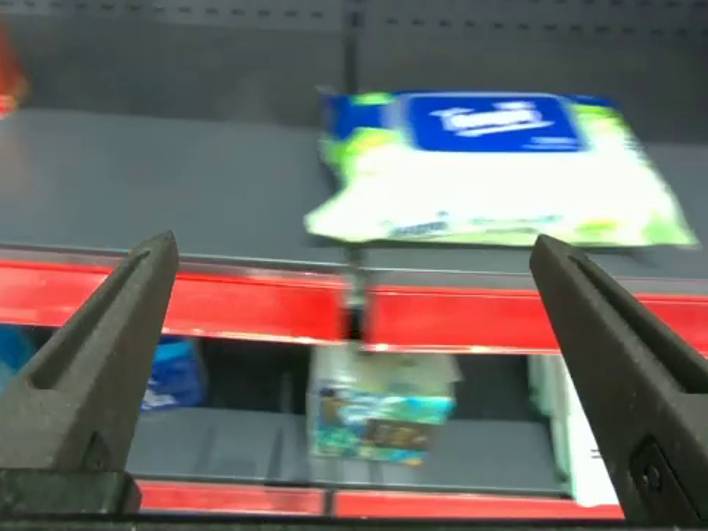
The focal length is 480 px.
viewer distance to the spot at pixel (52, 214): 28 centimeters.
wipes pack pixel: (502, 162)
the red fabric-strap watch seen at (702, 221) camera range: Not in this picture.
